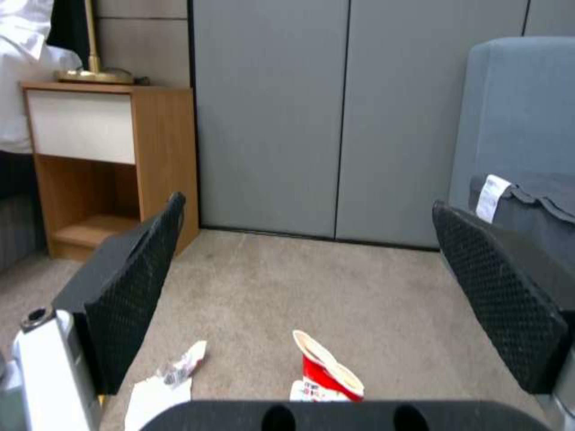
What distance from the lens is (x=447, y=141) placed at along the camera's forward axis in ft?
3.40

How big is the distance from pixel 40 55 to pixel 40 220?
0.41m

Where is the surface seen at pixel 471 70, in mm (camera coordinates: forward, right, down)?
(913, 585, -346)

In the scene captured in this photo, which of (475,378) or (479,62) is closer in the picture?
(475,378)

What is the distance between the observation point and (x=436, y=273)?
1007mm

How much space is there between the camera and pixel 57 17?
101.4cm

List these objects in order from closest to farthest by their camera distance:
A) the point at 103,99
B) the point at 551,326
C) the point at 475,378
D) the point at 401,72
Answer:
the point at 551,326, the point at 475,378, the point at 103,99, the point at 401,72

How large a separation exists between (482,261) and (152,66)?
1233mm

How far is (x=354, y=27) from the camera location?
99.1cm

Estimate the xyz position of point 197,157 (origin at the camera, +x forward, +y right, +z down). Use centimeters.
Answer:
(117.1, -35.9, -17.7)

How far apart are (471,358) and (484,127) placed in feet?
1.64

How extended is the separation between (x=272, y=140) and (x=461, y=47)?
69.1 centimetres

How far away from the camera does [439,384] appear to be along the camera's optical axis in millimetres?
606

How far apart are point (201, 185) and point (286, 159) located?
0.36 meters

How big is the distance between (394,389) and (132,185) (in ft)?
3.63

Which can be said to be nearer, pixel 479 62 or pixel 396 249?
pixel 479 62

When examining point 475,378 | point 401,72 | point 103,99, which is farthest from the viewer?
point 401,72

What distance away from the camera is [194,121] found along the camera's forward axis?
44.84 inches

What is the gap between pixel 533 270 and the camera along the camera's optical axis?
0.257 feet

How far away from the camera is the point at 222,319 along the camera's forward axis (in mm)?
747

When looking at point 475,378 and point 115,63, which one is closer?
point 475,378

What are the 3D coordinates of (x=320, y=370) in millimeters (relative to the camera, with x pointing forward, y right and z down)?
(557, 64, 222)

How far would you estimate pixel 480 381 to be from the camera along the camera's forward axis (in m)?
0.62
